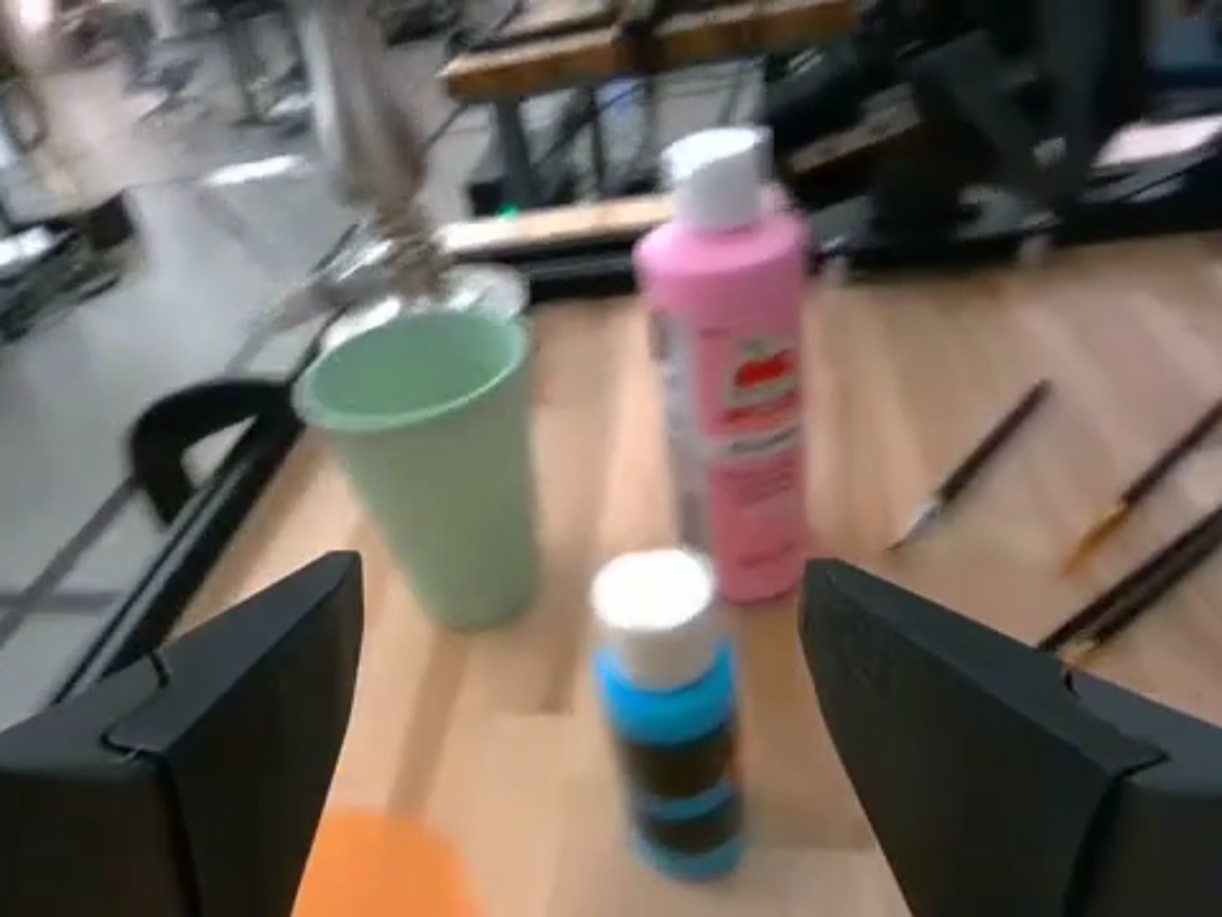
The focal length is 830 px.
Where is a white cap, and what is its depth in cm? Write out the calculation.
Location: (653, 594)
Edge pixels: (645, 552), (673, 687)
Apparent span = sqrt((673 - 645)^2 + (687 - 552)^2) = 138 px
True span: about 3.1 cm
Distance from the camera = focal length * true span / apparent span = 830 * 3.1 / 138 = 18.6 cm
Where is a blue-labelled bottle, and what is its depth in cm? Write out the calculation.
Location: (665, 658)
Edge pixels: (609, 719), (734, 712)
Apparent span = sqrt((734 - 609)^2 + (719 - 712)^2) = 125 px
True span: about 2.9 cm
Distance from the camera = focal length * true span / apparent span = 830 * 2.9 / 125 = 19.3 cm
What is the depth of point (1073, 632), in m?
0.266
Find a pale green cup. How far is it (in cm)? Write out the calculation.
Location: (403, 390)
Edge pixels: (408, 316), (421, 604)
Apparent span = sqrt((421 - 408)^2 + (604 - 316)^2) = 288 px
True span: about 11.2 cm
Distance from the camera = focal length * true span / apparent span = 830 * 11.2 / 288 = 32.3 cm
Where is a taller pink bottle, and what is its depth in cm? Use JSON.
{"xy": [721, 263], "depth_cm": 23.7}
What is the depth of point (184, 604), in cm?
37.8
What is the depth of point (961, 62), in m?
0.294
